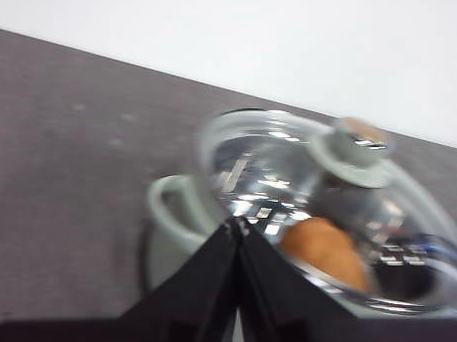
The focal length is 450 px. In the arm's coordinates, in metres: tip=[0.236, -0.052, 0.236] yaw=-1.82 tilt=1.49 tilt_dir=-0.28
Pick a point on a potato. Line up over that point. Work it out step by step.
Potato: pixel (328, 252)
Where the gripper would land: below the picture
Error right in the picture ≈ 0.124 m
Error up in the picture ≈ 0.180 m
Picture right, in the arm's axes = (cos(yaw), sin(yaw)) = (cos(-1.82), sin(-1.82)) = (-0.247, -0.969)
Picture up, in the arm's axes = (-sin(yaw), cos(yaw)) = (0.969, -0.247)
Move = error right × picture right + error up × picture up = 0.124 × (-0.247, -0.969) + 0.180 × (0.969, -0.247) = (0.144, -0.165) m
Target = tip + move = (0.236, -0.052) + (0.144, -0.165) = (0.380, -0.217) m
Length of the move = √(0.144² + (-0.165)²) = 0.219 m
Lined up already (within 0.02 m)? 0.219 ≥ 0.02, so no
